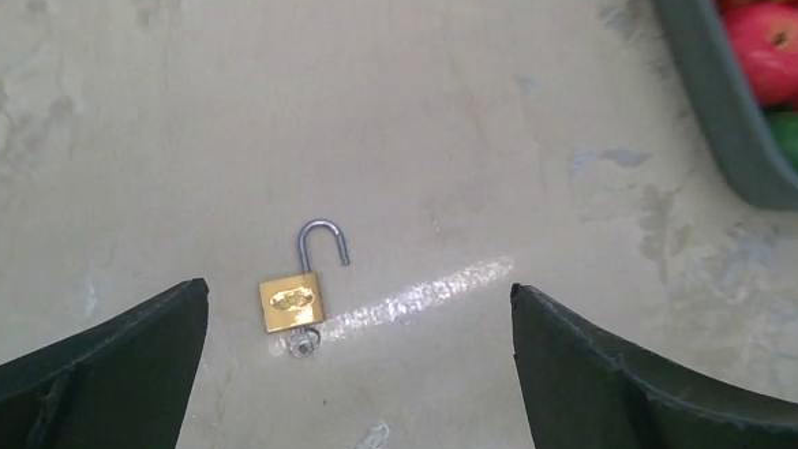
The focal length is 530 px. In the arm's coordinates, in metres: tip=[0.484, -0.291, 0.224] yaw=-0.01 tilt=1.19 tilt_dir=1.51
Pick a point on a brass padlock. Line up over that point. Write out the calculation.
Brass padlock: pixel (291, 299)
Spot straight below the gripper: (327, 354)
Error right in the picture ~ -0.024 m
Error up in the picture ~ 0.032 m
Picture right, in the arm's axes = (cos(yaw), sin(yaw)) = (cos(-0.01), sin(-0.01)) = (1.000, -0.010)
Picture up, in the arm's axes = (-sin(yaw), cos(yaw)) = (0.010, 1.000)
Move = error right * picture right + error up * picture up = -0.024 * (1.000, -0.010) + 0.032 * (0.010, 1.000) = (-0.024, 0.032) m
Target = tip + move = (0.484, -0.291) + (-0.024, 0.032) = (0.460, -0.259) m
Length of the move = sqrt((-0.024)**2 + 0.032**2) = 0.040 m
Lined up already (within 0.02 m)? 0.040 >= 0.02, so no
